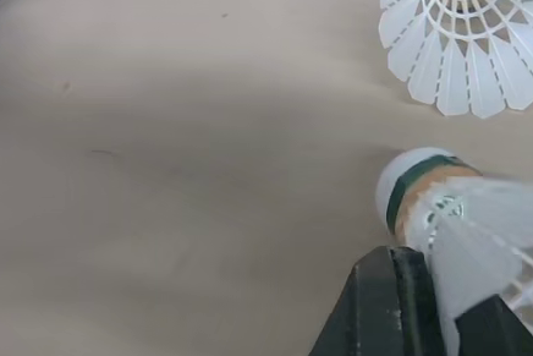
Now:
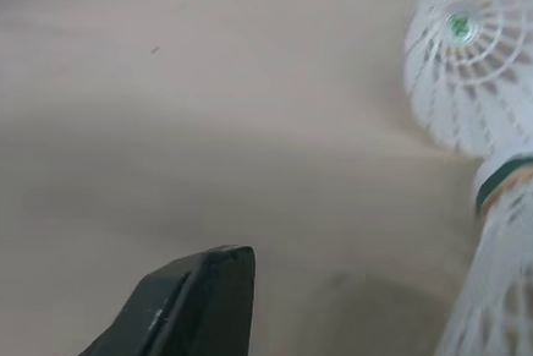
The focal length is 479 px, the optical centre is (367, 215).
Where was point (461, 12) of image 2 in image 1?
moved
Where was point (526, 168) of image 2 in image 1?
moved
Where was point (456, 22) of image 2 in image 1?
moved
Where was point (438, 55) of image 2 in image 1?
moved
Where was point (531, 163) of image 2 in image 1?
moved
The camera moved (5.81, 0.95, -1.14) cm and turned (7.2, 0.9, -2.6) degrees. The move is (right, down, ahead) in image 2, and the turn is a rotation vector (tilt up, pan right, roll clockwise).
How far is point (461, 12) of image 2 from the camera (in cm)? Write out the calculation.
Same point in image 1: it moved, so can't triangulate
Depth ~ 17.1 cm
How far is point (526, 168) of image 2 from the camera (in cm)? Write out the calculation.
Same point in image 1: it moved, so can't triangulate
Depth ~ 12.6 cm
